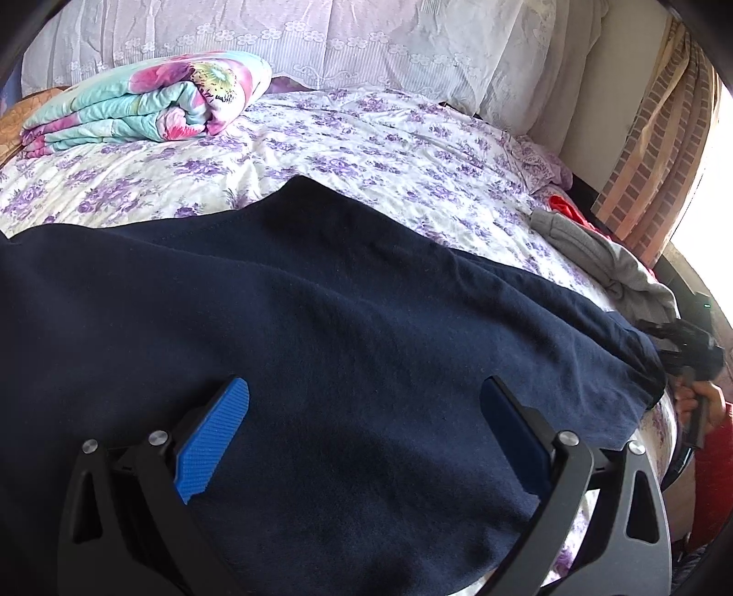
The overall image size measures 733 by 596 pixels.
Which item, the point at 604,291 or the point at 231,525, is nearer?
the point at 231,525

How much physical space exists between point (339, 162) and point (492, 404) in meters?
0.351

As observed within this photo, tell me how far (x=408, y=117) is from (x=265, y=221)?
23.66 inches

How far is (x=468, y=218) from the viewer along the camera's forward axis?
1.130 feet

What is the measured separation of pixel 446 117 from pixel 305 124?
0.386 meters

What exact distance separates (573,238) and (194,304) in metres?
0.559

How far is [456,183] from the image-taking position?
475mm

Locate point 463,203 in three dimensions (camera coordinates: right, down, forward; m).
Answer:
(0.151, -0.147, 0.389)

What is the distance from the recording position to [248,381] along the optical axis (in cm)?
10.5

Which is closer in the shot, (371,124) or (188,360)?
(188,360)

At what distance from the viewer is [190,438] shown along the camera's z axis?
6.3cm

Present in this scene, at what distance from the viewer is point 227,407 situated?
3.34 inches

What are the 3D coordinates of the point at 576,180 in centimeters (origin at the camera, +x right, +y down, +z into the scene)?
(75.4, -42.8, 71.7)

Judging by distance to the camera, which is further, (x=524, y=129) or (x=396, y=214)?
(x=524, y=129)

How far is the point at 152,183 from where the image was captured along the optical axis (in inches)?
6.92

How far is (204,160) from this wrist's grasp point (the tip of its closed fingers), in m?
0.253

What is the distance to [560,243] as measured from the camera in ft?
1.398

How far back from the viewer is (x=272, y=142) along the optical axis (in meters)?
0.334

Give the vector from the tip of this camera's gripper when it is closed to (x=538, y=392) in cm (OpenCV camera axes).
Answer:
(10.1, 1.8, 0.3)

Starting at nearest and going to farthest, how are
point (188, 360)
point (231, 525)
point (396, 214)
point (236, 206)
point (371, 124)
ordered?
point (231, 525), point (188, 360), point (236, 206), point (396, 214), point (371, 124)

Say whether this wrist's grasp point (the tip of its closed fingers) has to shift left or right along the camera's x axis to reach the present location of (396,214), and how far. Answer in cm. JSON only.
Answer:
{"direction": "right", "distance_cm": 3.4}

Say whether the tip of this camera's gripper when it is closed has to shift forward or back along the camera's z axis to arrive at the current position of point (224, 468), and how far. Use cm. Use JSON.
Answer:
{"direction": "back", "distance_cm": 5.1}

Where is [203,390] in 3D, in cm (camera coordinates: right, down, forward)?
(-6.2, 3.5, 9.3)

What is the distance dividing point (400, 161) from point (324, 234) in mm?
368

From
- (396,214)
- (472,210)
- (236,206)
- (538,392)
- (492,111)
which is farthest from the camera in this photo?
(492,111)

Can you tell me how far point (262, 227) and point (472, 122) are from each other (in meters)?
0.764

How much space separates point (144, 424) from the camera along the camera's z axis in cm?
7.3
